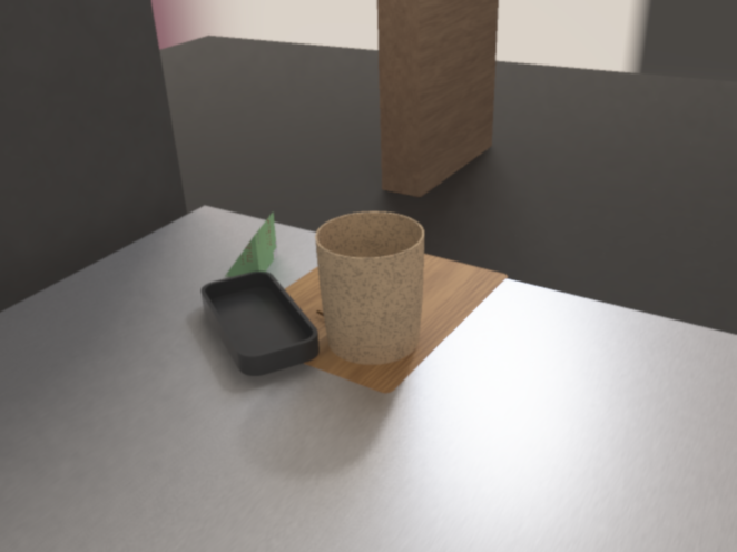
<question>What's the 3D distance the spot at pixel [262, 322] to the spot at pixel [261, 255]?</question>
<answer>15.6 centimetres</answer>
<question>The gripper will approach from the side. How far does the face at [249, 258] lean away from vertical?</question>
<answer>0 degrees</answer>
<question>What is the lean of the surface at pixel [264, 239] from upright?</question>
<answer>0 degrees</answer>
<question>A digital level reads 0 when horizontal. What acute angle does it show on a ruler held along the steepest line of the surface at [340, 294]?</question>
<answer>88 degrees</answer>
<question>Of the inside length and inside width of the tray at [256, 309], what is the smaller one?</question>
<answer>9.9 centimetres</answer>
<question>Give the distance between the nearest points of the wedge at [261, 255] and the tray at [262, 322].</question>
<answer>3.0 centimetres</answer>
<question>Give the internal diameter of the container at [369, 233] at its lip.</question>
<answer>13.1 centimetres</answer>
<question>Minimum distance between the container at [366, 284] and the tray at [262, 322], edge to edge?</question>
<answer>1.2 centimetres</answer>
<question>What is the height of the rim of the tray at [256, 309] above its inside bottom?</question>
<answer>2.4 centimetres</answer>
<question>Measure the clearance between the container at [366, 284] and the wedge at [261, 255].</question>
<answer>18.5 centimetres</answer>
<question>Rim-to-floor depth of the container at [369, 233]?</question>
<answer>15.3 centimetres</answer>
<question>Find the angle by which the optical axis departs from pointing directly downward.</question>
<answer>61 degrees</answer>
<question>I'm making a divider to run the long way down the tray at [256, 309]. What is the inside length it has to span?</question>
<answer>20.9 centimetres</answer>
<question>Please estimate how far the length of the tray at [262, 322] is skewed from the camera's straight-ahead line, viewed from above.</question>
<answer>25 degrees</answer>
